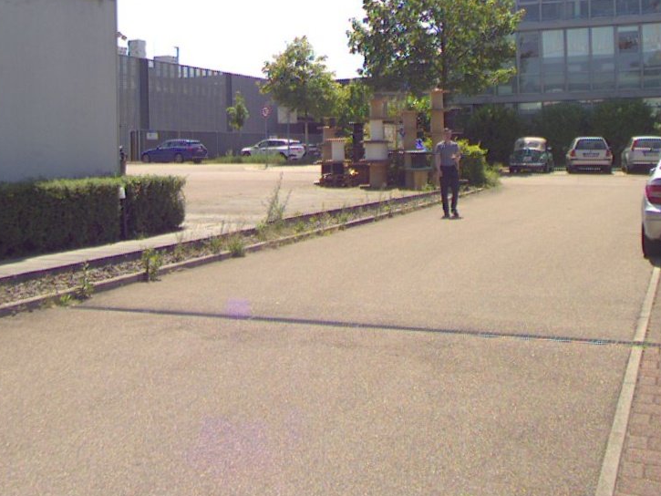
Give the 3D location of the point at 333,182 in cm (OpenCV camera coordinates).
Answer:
(7, -197, 2843)

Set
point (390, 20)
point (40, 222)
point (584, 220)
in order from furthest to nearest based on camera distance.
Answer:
point (390, 20)
point (584, 220)
point (40, 222)

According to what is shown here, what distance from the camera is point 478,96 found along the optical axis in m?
48.2

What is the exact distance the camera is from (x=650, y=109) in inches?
1687

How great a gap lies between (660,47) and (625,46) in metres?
6.33

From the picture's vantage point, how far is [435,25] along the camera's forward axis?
1552 inches

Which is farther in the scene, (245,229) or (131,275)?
(245,229)

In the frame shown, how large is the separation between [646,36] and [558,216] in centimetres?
3235

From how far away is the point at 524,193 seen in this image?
24.6 metres

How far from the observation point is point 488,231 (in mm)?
15069

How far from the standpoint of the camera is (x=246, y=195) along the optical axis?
22.6m

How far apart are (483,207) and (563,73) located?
29596 mm

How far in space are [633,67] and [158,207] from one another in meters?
38.5

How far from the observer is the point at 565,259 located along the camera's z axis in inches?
450

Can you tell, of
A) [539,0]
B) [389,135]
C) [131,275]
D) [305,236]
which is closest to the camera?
[131,275]

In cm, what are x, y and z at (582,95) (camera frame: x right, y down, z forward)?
(1276, -758, 4723)

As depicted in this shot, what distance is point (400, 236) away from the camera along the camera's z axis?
14496 millimetres

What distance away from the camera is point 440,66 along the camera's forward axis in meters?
40.6

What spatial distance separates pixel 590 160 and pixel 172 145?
86.4ft

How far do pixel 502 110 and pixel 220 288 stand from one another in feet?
122

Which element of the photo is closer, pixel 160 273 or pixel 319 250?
pixel 160 273

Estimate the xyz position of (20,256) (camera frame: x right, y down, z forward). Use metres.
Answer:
(-3.64, 0.11, 10.37)
